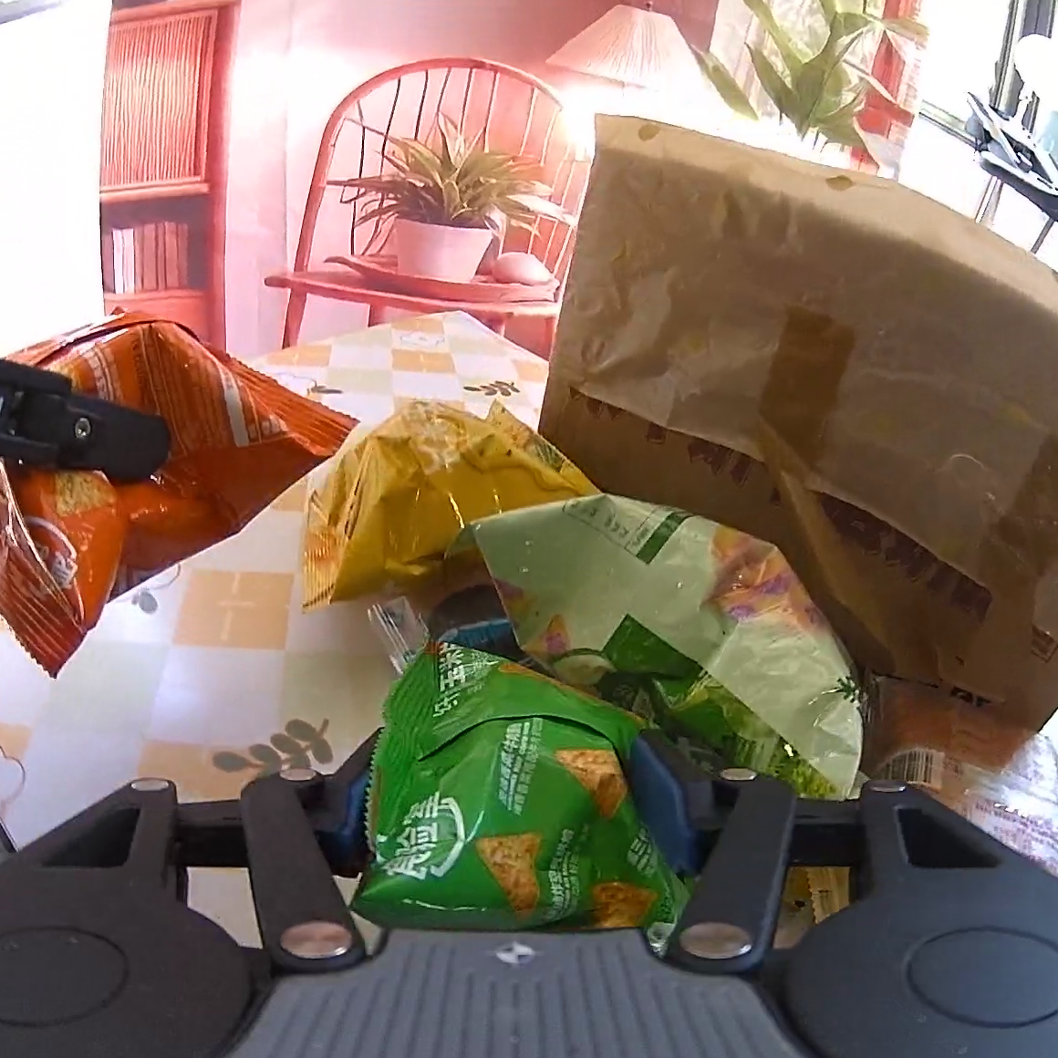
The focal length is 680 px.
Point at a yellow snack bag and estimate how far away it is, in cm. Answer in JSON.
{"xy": [419, 488], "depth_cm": 26.9}
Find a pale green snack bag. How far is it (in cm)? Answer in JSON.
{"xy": [665, 597], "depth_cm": 19.9}
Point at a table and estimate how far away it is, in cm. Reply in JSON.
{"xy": [227, 616], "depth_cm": 29.7}
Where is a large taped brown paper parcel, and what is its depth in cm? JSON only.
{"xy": [838, 388], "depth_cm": 23.7}
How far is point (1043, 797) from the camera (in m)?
0.196
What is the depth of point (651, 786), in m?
0.104
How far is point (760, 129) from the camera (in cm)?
80.0
